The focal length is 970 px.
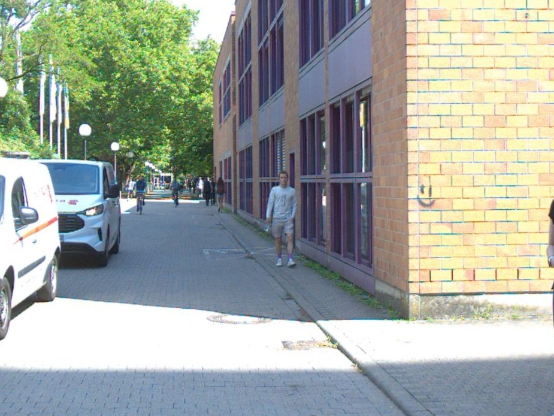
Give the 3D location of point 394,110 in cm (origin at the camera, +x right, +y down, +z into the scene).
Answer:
(140, -110, 1149)

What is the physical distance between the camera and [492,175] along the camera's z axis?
10886mm

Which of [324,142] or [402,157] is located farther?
[324,142]

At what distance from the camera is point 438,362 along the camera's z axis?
8424 millimetres

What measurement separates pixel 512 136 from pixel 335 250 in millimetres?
6057

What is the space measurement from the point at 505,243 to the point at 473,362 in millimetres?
2781

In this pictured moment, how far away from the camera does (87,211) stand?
17.4 metres

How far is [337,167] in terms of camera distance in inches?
649

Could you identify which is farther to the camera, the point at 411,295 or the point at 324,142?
the point at 324,142

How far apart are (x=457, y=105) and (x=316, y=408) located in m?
4.89

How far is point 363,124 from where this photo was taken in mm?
14266

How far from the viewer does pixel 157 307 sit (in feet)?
41.1

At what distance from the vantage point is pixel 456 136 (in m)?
10.8

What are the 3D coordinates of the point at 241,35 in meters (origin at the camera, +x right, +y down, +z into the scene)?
(-1.50, -6.81, 39.88)

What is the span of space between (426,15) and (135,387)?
17.8ft

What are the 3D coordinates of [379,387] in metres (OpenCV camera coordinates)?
(0.81, 1.35, 7.69)

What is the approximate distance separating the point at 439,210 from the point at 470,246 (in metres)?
0.53

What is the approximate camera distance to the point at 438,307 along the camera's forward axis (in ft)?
35.7

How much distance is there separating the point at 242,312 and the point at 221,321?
2.27 ft

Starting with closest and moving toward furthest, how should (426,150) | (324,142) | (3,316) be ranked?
1. (3,316)
2. (426,150)
3. (324,142)

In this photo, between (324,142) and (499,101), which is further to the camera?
(324,142)

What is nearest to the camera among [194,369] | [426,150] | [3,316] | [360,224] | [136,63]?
[194,369]

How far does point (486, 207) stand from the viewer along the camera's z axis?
10887mm
